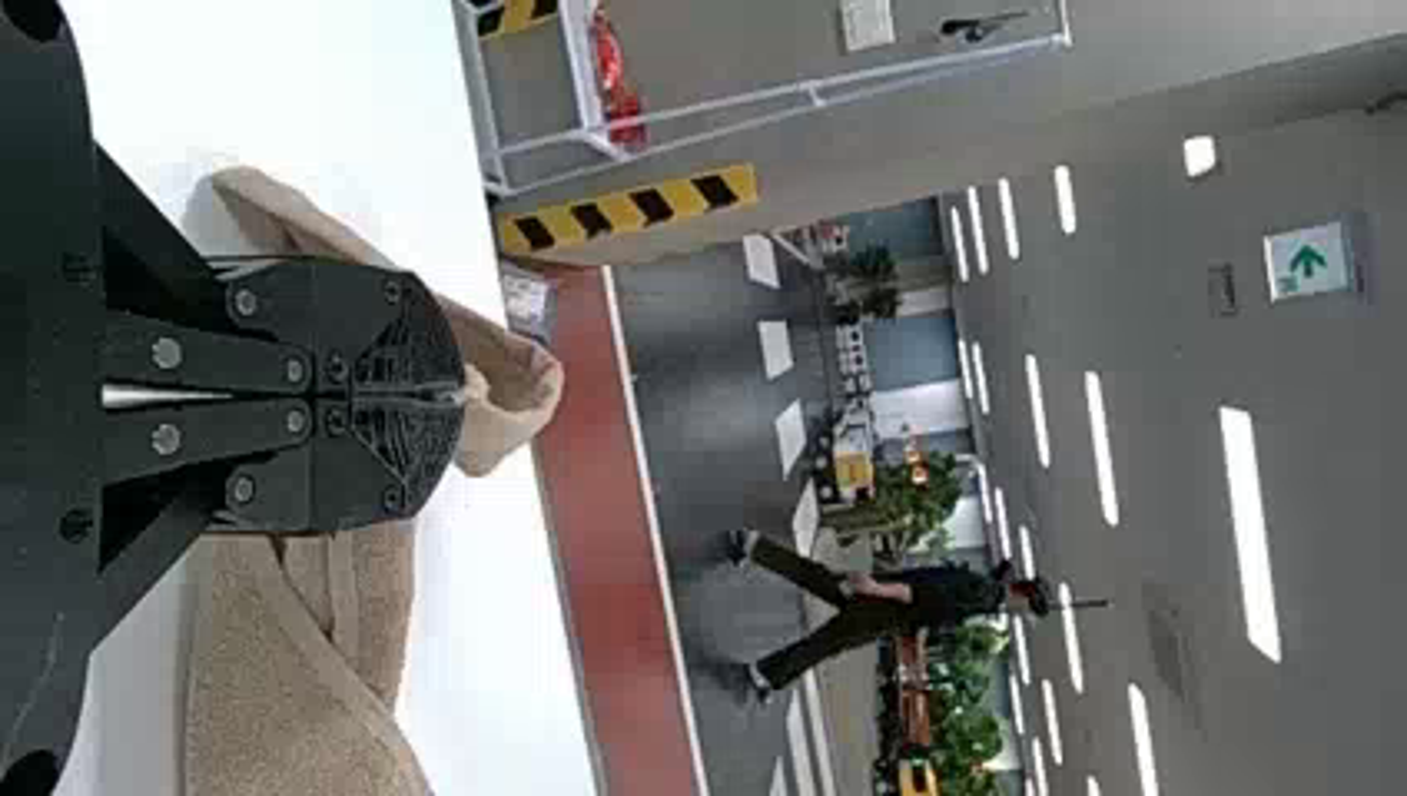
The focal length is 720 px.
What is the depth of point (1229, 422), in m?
3.507
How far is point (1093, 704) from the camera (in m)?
7.461
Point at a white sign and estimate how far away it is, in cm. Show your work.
Pixel: (1305, 253)
Edge pixels: (1305, 231), (1314, 293)
Size in pixels = sqrt((1314 - 1305)**2 + (293 - 231)**2) = 63 px
Physical size ~ 21.7 cm
Distance from the camera = focal length * physical size / size in pixels = 720 * 21.7 / 63 = 248.0 cm
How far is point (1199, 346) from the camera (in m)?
3.797
